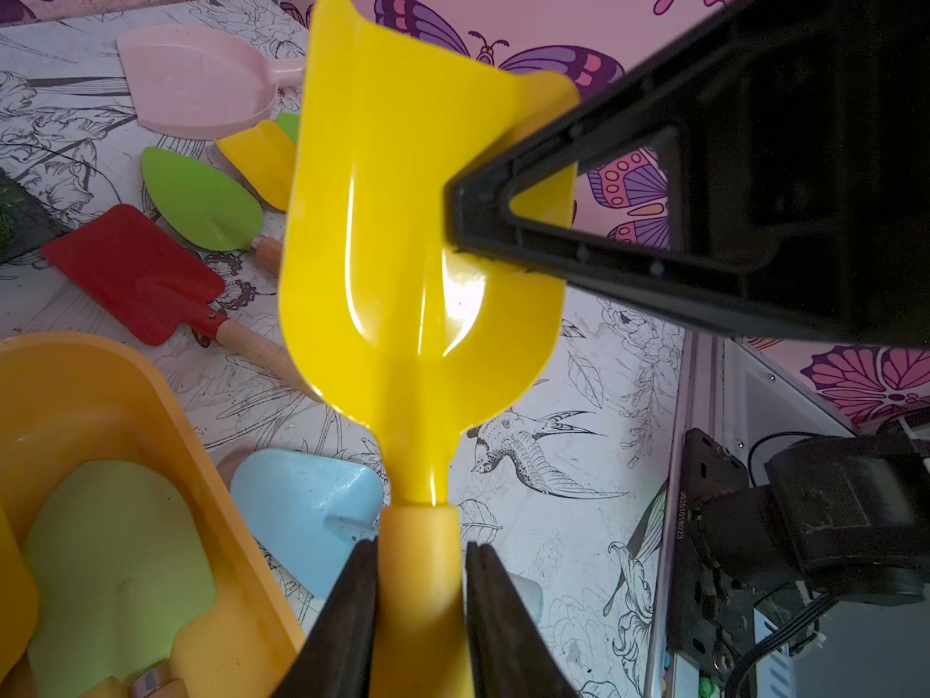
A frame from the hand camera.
Shift the hand to face the yellow shovel at (x=418, y=241): how much over and up or down? (Unit: metres)
left 0.002 m / up 0.066 m

Along the approach axis, how far is the yellow shovel at (x=418, y=241) ahead of the jaws? (Unit: metres)
0.031 m

